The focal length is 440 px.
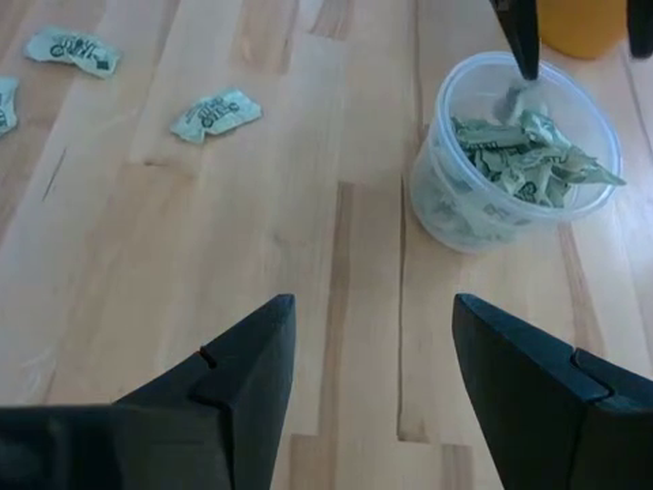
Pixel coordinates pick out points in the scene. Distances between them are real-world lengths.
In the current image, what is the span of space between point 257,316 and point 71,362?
0.176 m

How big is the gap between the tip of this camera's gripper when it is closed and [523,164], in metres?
0.131

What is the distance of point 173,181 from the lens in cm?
27.0

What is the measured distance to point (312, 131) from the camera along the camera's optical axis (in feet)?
0.997

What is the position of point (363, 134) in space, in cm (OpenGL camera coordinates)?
(2.7, 7.8, -31.2)

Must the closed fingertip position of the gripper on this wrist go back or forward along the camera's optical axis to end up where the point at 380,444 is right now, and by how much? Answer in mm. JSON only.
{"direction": "forward", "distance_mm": 124}

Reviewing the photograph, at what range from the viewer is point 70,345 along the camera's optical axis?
225 millimetres

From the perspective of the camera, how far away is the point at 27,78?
0.913 feet

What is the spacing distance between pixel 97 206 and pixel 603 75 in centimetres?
42.8

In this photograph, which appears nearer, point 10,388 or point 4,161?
point 10,388

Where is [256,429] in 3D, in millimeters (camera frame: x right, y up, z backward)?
(-12, -31, -74)

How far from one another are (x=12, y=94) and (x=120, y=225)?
10.7 cm

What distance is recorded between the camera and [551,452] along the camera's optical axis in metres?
0.066

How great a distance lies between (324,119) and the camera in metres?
0.310

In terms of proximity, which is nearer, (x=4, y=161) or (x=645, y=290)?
(x=4, y=161)

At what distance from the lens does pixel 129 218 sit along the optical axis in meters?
0.256

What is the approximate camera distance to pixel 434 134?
232mm

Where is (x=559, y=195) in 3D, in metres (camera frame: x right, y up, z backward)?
(0.122, 0.026, -0.227)

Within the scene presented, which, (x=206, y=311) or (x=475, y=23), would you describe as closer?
(x=206, y=311)

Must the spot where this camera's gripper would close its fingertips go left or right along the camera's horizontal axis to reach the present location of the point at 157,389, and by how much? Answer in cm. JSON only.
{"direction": "left", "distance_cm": 3.8}

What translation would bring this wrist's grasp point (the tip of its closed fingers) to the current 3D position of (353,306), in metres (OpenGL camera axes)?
(0.001, -0.018, -0.151)

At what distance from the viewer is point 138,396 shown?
0.205 feet

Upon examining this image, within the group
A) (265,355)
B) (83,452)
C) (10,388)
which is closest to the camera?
(83,452)

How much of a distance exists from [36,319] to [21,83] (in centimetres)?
15.1

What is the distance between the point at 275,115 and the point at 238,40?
0.230ft

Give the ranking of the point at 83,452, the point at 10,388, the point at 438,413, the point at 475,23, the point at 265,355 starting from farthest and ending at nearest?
the point at 475,23 → the point at 438,413 → the point at 10,388 → the point at 265,355 → the point at 83,452

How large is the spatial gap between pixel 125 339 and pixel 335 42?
258 mm
